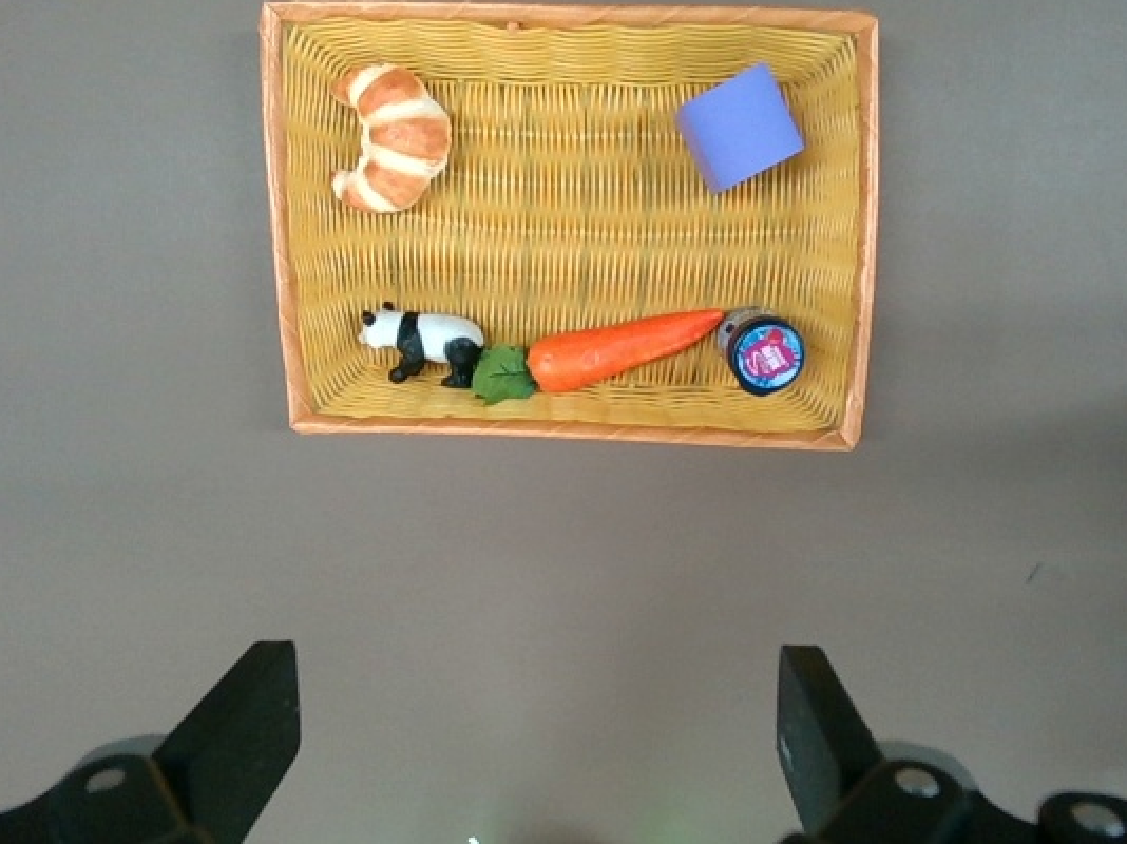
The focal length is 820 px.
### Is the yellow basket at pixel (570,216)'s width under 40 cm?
Yes.

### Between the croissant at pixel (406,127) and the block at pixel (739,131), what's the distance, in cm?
Roughly 21.9 cm.

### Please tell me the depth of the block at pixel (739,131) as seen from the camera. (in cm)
Roughly 51.9 cm.

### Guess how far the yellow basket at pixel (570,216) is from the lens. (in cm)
Roughly 59.8 cm.

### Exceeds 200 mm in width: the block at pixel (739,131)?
No.

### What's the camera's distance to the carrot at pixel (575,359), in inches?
Roughly 23.0 in.

